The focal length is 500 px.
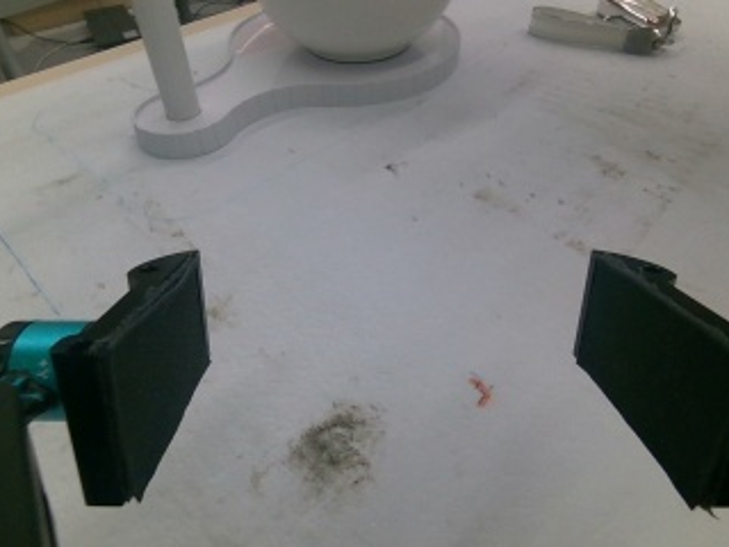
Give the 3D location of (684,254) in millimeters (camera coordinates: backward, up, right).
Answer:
(-227, 9, 145)

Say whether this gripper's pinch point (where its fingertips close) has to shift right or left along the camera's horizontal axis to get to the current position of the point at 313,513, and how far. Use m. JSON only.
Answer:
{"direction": "left", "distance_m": 0.021}

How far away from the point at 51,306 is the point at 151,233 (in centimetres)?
5.4

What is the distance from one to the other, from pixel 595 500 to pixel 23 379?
0.153 metres

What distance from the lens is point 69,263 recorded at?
0.717 ft

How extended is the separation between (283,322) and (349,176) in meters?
0.104

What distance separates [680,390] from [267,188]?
0.217 m

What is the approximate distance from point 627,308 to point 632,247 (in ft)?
0.518

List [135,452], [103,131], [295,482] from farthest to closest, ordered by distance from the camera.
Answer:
[103,131], [295,482], [135,452]

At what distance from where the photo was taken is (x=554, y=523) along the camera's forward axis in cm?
14.5

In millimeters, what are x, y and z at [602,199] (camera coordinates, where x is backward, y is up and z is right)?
(-256, 38, 121)

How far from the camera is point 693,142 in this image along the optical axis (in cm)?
29.4

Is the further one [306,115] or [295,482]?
[306,115]

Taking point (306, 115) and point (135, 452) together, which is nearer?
point (135, 452)

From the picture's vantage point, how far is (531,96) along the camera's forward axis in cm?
33.5

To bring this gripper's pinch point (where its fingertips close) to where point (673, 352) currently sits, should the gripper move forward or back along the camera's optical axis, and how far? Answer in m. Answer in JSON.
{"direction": "back", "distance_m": 0.033}

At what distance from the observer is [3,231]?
23.3 cm

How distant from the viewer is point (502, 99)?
333 millimetres

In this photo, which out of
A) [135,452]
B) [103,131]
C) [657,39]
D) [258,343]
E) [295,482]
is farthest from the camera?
[657,39]

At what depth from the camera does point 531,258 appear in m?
0.224

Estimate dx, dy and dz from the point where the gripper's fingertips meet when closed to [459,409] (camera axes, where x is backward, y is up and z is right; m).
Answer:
(-0.057, -0.039, 0.026)

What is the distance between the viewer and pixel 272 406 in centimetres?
17.0

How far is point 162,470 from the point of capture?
6.04 inches

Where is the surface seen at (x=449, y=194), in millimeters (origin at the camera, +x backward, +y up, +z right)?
(-257, 41, 44)

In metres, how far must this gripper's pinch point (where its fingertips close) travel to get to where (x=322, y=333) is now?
0.084

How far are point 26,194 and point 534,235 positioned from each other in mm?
260

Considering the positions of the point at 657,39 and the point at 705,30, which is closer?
the point at 657,39
